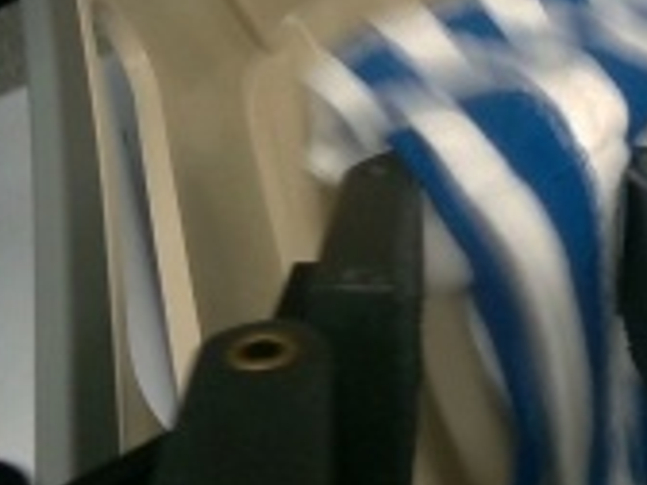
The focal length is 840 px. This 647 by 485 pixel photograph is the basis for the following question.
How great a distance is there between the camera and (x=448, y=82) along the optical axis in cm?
14.9

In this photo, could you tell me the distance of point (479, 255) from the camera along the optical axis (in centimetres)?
12.3

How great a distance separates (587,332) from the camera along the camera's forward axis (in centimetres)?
11.6

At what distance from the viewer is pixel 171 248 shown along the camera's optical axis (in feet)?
0.49

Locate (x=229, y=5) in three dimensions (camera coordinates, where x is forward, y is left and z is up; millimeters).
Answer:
(213, 23, 60)

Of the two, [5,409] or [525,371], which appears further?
[5,409]

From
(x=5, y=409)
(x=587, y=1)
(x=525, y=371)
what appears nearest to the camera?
(x=525, y=371)

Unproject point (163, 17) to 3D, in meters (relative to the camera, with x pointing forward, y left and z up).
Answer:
(0.188, 0.035, 0.050)

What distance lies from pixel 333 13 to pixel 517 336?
129 mm

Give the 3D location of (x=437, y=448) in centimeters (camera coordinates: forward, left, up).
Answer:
(16.8, -2.3, -4.0)

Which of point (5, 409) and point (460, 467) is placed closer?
point (460, 467)

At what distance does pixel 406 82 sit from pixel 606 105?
3.7 centimetres

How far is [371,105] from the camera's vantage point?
150mm

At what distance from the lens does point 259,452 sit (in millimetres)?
60

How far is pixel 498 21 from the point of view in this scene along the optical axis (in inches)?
6.07

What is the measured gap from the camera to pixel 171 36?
0.621ft

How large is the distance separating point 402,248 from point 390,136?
57mm

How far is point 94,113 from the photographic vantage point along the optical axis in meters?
0.13

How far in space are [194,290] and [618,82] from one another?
0.265 feet

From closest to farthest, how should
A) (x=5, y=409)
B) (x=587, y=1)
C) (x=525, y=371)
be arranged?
(x=525, y=371)
(x=587, y=1)
(x=5, y=409)

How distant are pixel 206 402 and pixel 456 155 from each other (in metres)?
0.08
